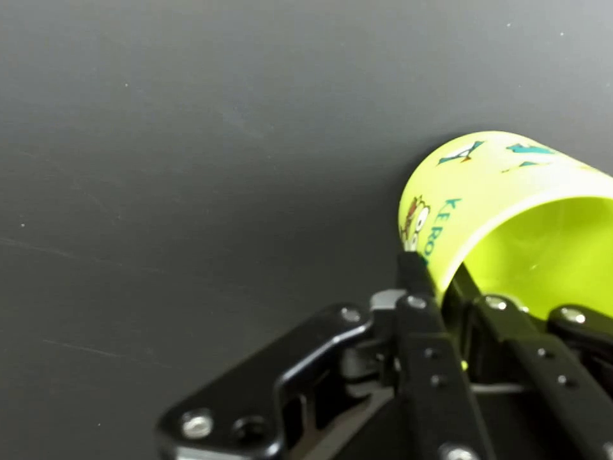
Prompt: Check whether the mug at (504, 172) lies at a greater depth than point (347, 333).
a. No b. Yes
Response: b. Yes

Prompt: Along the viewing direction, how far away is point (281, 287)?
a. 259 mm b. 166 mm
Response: a. 259 mm

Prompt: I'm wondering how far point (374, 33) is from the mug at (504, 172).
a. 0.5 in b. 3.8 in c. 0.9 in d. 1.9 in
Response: b. 3.8 in

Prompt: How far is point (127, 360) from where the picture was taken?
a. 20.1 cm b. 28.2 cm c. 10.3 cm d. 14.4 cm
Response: b. 28.2 cm

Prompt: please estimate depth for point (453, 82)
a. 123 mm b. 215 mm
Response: b. 215 mm

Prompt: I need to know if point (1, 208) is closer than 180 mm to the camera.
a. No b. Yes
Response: a. No

